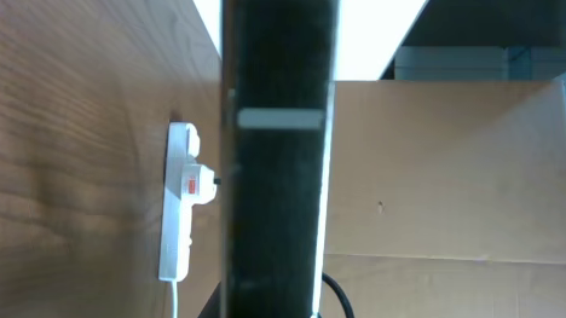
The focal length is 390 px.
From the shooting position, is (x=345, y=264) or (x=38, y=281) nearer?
(x=38, y=281)

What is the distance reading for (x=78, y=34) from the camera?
0.295 metres

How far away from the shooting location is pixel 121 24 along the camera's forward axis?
37.0cm

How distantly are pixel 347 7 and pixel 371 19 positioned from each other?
0.063 metres

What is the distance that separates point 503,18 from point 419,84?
6.405 feet

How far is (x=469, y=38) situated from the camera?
2.487 meters

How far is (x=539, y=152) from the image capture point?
2.980 feet

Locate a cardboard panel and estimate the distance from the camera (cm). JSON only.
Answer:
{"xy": [454, 186], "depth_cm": 91.1}

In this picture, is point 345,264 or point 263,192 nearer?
point 263,192

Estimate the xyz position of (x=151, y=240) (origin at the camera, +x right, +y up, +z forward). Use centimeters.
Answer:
(-16.0, -9.9, 47.0)

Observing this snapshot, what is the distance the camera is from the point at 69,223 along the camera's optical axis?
292 millimetres

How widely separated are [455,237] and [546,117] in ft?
1.129

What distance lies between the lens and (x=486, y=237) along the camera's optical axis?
2.928 ft

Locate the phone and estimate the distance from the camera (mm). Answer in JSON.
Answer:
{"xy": [278, 150], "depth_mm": 51}

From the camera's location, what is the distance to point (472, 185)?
90.9 centimetres

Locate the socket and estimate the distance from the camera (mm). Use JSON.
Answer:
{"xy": [180, 198], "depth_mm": 508}

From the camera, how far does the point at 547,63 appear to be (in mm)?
2895

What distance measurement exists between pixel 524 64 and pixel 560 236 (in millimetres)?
2457

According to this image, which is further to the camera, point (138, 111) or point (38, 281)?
point (138, 111)

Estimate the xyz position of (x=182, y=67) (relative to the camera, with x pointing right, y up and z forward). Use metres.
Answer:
(-0.151, 0.137, 0.579)
